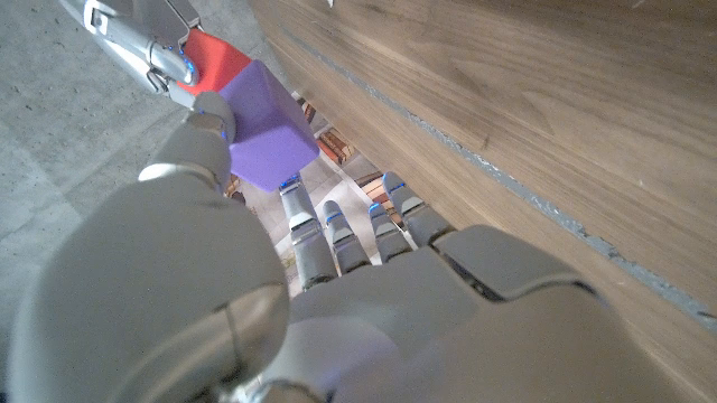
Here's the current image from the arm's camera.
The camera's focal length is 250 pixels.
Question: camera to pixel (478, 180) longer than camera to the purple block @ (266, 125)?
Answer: yes

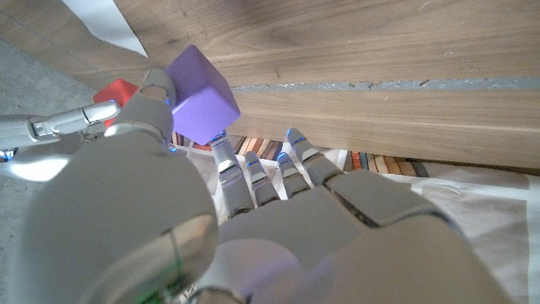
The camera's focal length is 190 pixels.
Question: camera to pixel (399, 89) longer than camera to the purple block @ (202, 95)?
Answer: yes

